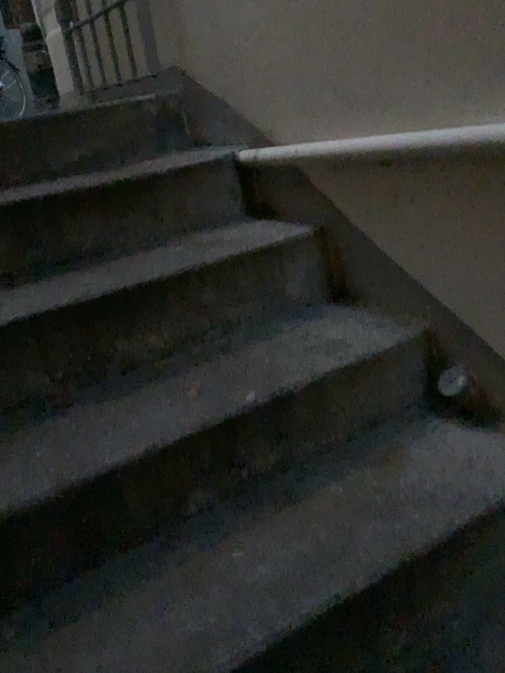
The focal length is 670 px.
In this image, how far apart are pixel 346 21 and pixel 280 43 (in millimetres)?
246

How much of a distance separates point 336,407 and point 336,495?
0.18 metres

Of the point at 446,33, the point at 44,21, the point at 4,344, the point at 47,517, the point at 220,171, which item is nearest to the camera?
the point at 47,517

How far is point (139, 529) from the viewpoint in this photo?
1.12 meters

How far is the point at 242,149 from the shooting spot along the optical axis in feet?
5.57

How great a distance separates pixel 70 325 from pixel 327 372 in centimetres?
51

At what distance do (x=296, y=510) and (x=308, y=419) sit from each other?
0.18 meters

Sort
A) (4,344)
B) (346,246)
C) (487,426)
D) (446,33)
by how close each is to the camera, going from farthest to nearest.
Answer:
(346,246) → (487,426) → (4,344) → (446,33)

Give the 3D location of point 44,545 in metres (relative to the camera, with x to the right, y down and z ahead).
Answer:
(-0.33, 0.33, 1.04)

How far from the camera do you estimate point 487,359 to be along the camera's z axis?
4.30 ft

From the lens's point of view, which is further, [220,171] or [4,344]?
[220,171]

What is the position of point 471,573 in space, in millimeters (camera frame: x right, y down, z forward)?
(374, 404, 1149)

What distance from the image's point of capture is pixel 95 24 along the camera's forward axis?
238cm

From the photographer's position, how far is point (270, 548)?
3.53 ft

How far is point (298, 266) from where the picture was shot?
1.58 metres

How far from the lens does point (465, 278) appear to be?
1279mm

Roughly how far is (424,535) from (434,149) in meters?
0.65

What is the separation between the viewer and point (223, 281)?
1484 mm

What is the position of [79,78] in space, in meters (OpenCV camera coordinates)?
(-0.69, -1.03, 2.62)

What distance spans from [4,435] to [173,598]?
1.49 ft

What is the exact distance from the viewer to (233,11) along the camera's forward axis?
1.65 m

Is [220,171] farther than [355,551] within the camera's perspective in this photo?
Yes

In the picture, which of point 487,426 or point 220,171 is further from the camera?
point 220,171
